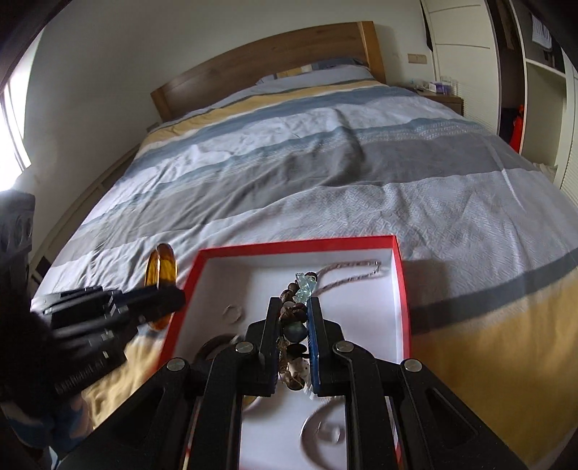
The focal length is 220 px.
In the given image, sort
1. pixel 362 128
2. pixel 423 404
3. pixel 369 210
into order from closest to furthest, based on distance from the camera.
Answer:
pixel 423 404 < pixel 369 210 < pixel 362 128

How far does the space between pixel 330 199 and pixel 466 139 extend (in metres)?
0.345

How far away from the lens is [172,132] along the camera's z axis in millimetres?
1171

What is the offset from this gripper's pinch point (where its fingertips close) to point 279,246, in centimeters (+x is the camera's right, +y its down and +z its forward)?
(-1.5, -3.6, 8.1)

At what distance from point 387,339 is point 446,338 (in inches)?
2.02

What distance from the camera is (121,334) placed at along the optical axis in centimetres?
8.4

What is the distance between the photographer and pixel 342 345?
0.258ft

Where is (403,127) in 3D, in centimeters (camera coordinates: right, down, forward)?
(24.9, -27.3, 41.2)

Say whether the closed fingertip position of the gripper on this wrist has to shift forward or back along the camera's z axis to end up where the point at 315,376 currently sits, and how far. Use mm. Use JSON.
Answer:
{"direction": "back", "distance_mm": 60}

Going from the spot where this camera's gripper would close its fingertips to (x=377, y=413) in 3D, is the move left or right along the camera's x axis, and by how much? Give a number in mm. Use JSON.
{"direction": "right", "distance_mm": 22}

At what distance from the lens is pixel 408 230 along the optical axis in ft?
0.708

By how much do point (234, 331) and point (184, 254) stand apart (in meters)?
0.163

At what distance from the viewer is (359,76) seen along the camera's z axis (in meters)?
1.012

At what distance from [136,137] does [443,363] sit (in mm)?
2551

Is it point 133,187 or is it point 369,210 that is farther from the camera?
point 133,187

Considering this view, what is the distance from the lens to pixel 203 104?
140.8cm

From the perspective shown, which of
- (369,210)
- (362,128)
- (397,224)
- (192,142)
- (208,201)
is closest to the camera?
(397,224)

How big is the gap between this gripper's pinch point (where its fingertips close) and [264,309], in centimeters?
8.9

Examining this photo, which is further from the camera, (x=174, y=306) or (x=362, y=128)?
(x=362, y=128)

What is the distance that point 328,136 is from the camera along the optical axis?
0.443 m

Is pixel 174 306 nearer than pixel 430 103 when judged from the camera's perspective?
Yes

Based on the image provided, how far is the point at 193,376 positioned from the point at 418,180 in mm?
323

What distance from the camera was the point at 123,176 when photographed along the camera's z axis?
1.008m

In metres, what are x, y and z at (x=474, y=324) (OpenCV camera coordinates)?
(0.150, 0.065, 0.131)

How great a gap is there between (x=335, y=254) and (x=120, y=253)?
17.38 inches

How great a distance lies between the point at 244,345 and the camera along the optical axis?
78 mm

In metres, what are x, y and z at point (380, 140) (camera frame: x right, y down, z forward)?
(0.170, -0.210, 0.384)
